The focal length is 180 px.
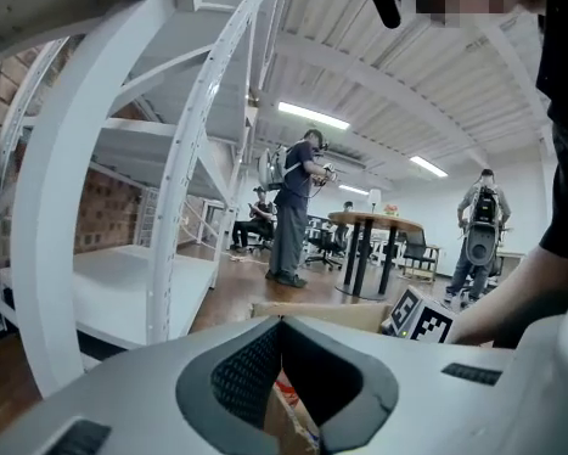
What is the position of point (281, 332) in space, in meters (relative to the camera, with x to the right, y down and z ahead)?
(-0.001, 0.060, 0.098)

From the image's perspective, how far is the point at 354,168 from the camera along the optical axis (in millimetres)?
4531

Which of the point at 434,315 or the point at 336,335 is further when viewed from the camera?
the point at 434,315

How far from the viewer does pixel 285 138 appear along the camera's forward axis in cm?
443.7

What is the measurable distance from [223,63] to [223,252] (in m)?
2.605

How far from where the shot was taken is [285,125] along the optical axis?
3.642 meters

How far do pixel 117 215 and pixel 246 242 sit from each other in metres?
2.370

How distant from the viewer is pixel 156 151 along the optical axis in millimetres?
365

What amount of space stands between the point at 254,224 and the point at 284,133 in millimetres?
2519

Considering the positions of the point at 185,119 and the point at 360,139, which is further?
the point at 360,139

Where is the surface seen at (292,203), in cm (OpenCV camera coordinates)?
(7.9, -22.0, 168.6)

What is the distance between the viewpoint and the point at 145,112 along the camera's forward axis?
0.806 m

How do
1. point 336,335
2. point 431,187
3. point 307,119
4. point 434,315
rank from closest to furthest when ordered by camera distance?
point 336,335 < point 434,315 < point 307,119 < point 431,187

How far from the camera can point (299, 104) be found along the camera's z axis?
3.111 m

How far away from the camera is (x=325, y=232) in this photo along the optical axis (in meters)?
3.084

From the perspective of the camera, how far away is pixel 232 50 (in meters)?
0.285

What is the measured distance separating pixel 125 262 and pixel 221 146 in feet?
10.136

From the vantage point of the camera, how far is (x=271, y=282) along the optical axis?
1.601 meters

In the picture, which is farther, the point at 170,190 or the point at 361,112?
the point at 361,112

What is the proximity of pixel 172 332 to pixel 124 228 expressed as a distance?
0.930 meters

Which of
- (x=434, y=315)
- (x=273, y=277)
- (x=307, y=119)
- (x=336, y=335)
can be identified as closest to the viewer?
(x=336, y=335)

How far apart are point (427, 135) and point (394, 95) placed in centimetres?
158.2

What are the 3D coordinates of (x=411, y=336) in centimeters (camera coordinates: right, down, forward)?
(16.6, 14.4, 19.3)
